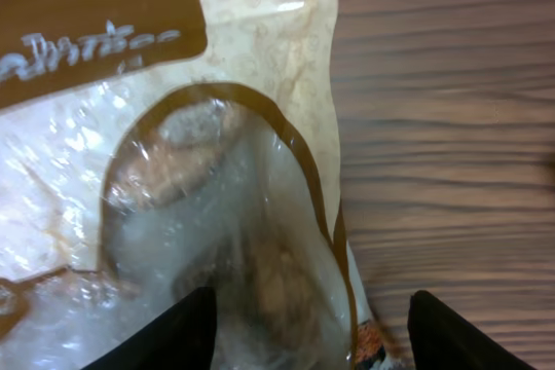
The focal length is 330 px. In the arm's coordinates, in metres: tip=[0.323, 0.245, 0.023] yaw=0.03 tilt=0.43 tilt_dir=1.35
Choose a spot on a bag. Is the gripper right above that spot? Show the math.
Bag: at (164, 144)
Spot straight below the gripper: (307, 279)
Offset right in the picture ≈ -0.051 m
Offset up in the picture ≈ 0.049 m
Picture right, in the arm's axes = (cos(yaw), sin(yaw)) = (cos(0.03), sin(0.03)) = (1.000, 0.030)
Picture up, in the arm's axes = (-sin(yaw), cos(yaw)) = (-0.030, 1.000)
Move = offset right · picture right + offset up · picture up = -0.051 · (1.000, 0.030) + 0.049 · (-0.030, 1.000) = (-0.052, 0.047) m
Target = tip + move = (0.323, 0.245) + (-0.052, 0.047) = (0.271, 0.292) m
Length of the move = √((-0.052)² + 0.047²) = 0.070 m
Lined up (within 0.02 m)? 0.070 ≥ 0.02, so no
